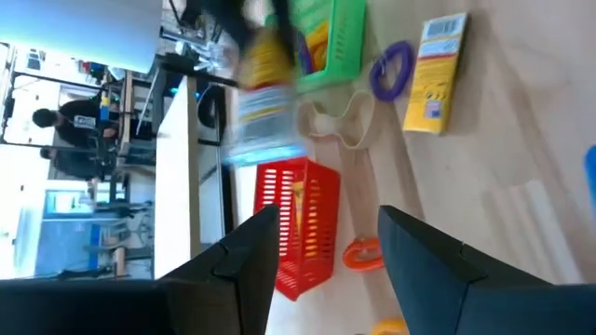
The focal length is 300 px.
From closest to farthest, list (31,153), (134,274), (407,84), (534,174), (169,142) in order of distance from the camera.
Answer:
1. (534,174)
2. (407,84)
3. (169,142)
4. (134,274)
5. (31,153)

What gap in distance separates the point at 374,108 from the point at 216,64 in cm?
38.6

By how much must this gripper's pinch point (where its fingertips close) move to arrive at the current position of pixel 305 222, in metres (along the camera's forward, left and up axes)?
(0.204, 0.004, -0.036)

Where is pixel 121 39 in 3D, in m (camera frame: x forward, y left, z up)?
(0.464, 0.278, 0.203)

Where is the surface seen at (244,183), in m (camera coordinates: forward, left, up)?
(0.566, 0.104, -0.026)

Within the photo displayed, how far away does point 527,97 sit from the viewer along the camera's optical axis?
0.201 meters

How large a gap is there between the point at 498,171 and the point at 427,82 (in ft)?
0.292

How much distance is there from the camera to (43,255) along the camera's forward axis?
333.1 cm

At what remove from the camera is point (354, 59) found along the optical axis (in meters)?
0.324

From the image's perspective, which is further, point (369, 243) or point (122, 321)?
point (369, 243)

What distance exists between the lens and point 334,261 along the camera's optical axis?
34.6 centimetres

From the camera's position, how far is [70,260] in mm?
3438

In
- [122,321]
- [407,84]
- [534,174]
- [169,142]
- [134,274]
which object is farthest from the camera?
[134,274]

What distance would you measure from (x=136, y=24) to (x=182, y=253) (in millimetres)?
359

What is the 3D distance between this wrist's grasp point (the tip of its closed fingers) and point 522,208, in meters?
0.164

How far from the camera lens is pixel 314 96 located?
401 mm

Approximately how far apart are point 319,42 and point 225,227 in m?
0.385

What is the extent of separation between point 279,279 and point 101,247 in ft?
13.541

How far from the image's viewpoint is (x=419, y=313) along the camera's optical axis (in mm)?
76

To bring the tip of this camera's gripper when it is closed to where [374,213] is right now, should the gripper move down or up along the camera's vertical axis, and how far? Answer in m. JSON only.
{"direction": "down", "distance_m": 0.025}

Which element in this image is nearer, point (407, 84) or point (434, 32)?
point (434, 32)

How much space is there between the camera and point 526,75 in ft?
0.663

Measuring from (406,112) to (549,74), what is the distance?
4.26 inches

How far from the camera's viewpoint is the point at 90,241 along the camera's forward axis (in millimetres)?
3586

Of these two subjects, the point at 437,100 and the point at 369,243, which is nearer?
the point at 437,100

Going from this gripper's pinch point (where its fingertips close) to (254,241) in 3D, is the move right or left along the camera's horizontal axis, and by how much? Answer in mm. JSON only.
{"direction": "left", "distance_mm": 21}

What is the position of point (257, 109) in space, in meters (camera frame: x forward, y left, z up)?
(0.141, 0.020, 0.028)
